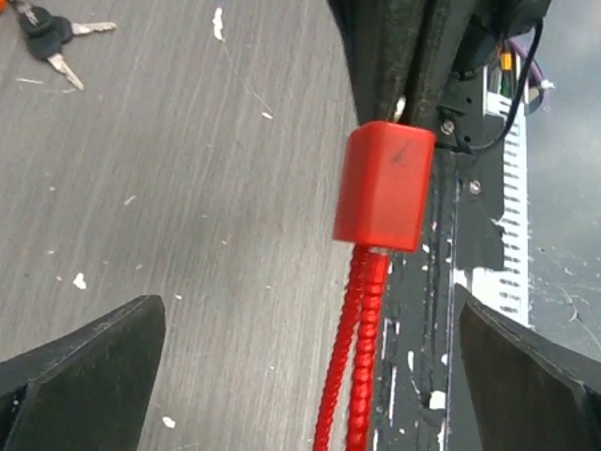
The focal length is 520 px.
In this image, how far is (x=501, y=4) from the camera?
0.368 meters

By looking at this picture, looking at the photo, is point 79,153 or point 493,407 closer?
point 493,407

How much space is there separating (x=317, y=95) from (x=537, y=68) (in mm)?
226

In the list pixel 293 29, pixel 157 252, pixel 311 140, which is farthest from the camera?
pixel 293 29

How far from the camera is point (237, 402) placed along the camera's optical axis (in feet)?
1.093

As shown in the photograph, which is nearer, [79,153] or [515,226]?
[79,153]

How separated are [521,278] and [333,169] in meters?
0.176

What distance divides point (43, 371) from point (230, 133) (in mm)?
327

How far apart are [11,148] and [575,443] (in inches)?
14.91

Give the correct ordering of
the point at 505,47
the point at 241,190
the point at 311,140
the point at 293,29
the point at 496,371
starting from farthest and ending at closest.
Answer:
the point at 505,47
the point at 293,29
the point at 311,140
the point at 241,190
the point at 496,371

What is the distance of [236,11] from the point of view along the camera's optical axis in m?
0.444

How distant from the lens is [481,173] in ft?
1.443

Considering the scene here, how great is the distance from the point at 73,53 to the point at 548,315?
41.7cm

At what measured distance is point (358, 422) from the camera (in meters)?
0.125

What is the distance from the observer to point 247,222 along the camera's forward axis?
0.379 meters

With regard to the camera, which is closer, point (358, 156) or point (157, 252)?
point (358, 156)

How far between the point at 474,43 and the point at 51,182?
33.6cm

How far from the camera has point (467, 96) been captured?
0.460 meters

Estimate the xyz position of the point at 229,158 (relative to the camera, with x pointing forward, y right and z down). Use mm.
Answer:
(394, -53, -49)

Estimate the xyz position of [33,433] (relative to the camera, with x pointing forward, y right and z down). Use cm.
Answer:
(8.0, -4.1, 3.2)

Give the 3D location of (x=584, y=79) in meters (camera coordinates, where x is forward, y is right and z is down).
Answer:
(0.511, 0.282, -0.145)

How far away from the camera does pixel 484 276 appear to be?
0.406 meters

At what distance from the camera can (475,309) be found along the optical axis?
13.3 cm
